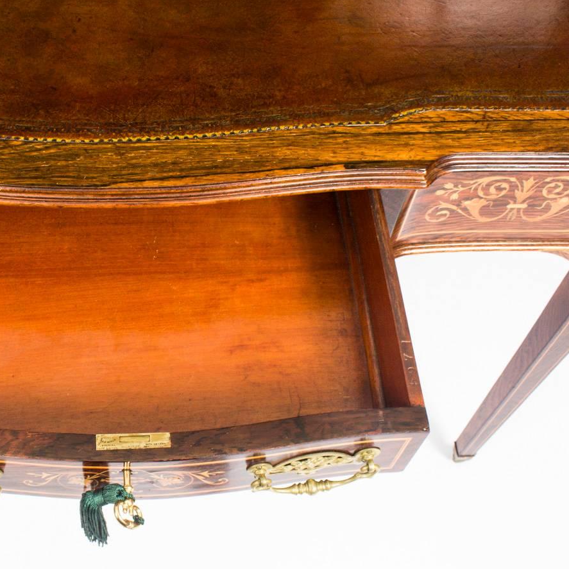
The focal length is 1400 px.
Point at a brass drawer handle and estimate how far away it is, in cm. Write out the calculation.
Pixel: (313, 467)
Opposite edges: (250, 482), (373, 462)
Apparent size = √((373 - 250)² + (482 - 462)²) = 125 px
Real size ≈ 10.8 cm
Distance = focal length × real size / apparent size = 1400 × 10.8 / 125 = 121.0 cm
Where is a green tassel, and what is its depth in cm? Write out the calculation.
Pixel: (96, 510)
Opposite edges: (86, 537), (113, 484)
Apparent size = √((113 - 86)² + (537 - 484)²) = 59 px
Real size ≈ 5.1 cm
Distance = focal length × real size / apparent size = 1400 × 5.1 / 59 = 121.0 cm
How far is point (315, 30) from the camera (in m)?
1.17
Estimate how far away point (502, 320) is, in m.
1.73
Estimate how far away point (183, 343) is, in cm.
134.1
